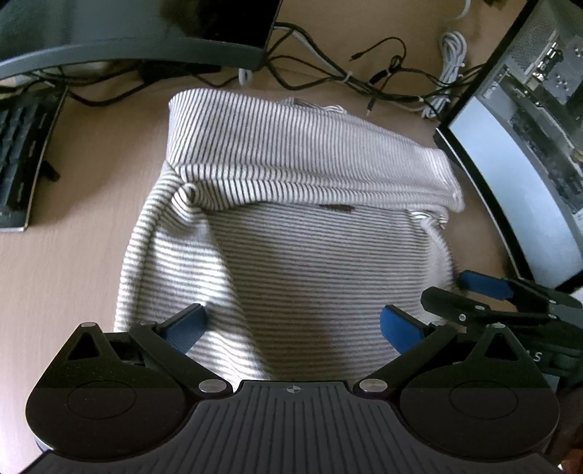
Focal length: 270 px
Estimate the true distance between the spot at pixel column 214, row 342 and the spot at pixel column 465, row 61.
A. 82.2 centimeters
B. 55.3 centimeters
B.

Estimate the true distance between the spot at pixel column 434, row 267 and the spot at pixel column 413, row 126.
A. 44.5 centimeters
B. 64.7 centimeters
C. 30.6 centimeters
C.

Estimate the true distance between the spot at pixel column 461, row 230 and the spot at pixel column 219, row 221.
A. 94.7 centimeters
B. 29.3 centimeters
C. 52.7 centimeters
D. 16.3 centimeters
B.

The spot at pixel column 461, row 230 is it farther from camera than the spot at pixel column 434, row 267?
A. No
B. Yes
B.

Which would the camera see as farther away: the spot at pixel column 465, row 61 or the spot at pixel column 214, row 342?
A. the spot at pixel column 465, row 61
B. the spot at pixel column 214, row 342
A.

